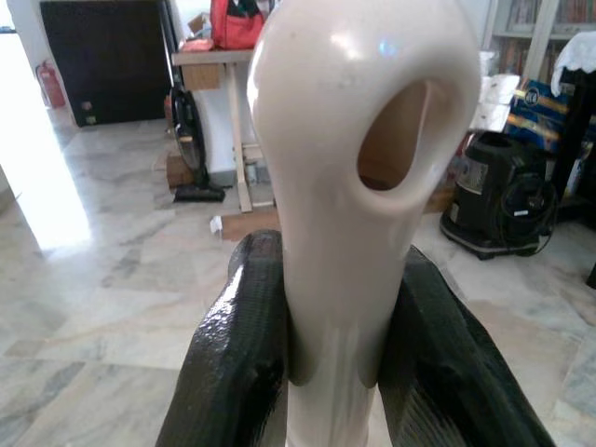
Q: Farther one, point (365,336) or point (578,415)?
A: point (578,415)
Q: Not the pixel distance, the real one: how far is point (40,404) from point (561,374)? [millimetres]
A: 1288
Q: How far away from the viewer does point (561,374) sit? [millimetres]
A: 951
Q: Determine the additional camera distance of point (211,35) over point (29,358). [millimetres]
A: 387
Q: how far away is point (141,418) from the camera in this shot
[millimetres]
A: 874
